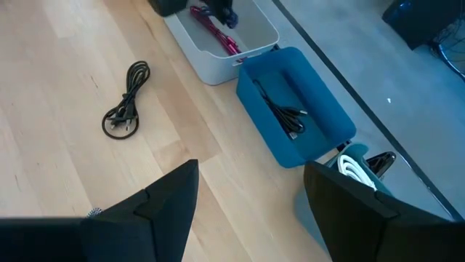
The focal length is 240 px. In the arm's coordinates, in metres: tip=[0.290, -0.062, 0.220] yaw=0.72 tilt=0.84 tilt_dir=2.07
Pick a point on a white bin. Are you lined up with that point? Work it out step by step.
White bin: pixel (256, 36)
Going straight down, the gripper lands at: (196, 219)
Offset right in the picture ≈ 0.083 m
Offset up in the picture ≈ 0.317 m
Picture right, in the arm's axes = (cos(yaw), sin(yaw)) = (cos(0.72), sin(0.72)) = (0.752, 0.659)
Picture up, in the arm's axes = (-sin(yaw), cos(yaw)) = (-0.659, 0.752)
Move = offset right × picture right + offset up × picture up = 0.083 × (0.752, 0.659) + 0.317 × (-0.659, 0.752) = (-0.146, 0.293) m
Goal = tip + move = (0.290, -0.062) + (-0.146, 0.293) = (0.144, 0.231) m
Distance to move = √((-0.146)² + 0.293²) = 0.327 m
Lined up (within 0.02 m)? 0.327 ≥ 0.02, so no
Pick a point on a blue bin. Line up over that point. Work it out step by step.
Blue bin: pixel (296, 88)
Going straight down, the gripper lands at: (196, 219)
Offset right in the picture ≈ 0.170 m
Offset up in the picture ≈ 0.236 m
Picture right, in the arm's axes = (cos(yaw), sin(yaw)) = (cos(0.72), sin(0.72)) = (0.752, 0.659)
Picture up, in the arm's axes = (-sin(yaw), cos(yaw)) = (-0.659, 0.752)
Move = offset right × picture right + offset up × picture up = 0.170 × (0.752, 0.659) + 0.236 × (-0.659, 0.752) = (-0.028, 0.290) m
Goal = tip + move = (0.290, -0.062) + (-0.028, 0.290) = (0.262, 0.228) m
Distance to move = √((-0.028)² + 0.290²) = 0.291 m
Lined up before moving (within 0.02 m)? 0.291 ≥ 0.02, so no
